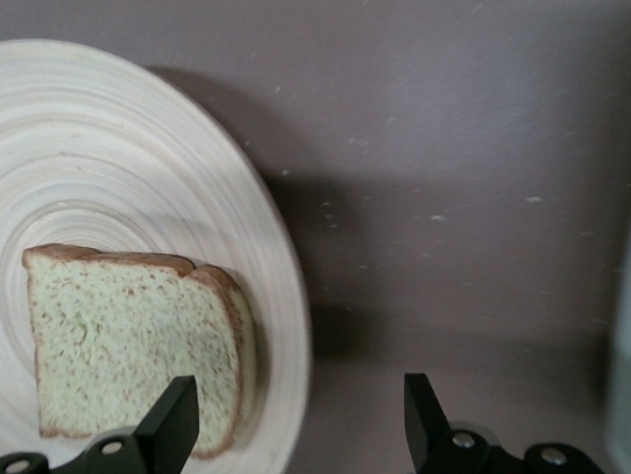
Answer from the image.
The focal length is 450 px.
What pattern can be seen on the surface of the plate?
Concentric rings
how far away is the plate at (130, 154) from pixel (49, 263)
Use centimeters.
8.3 centimeters
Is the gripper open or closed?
The gripper is open.
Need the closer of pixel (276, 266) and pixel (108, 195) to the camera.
Pixel (276, 266)
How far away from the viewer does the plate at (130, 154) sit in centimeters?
24.3 centimeters
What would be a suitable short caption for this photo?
Bread on a round plate
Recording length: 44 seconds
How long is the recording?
The recording is 44 seconds long.
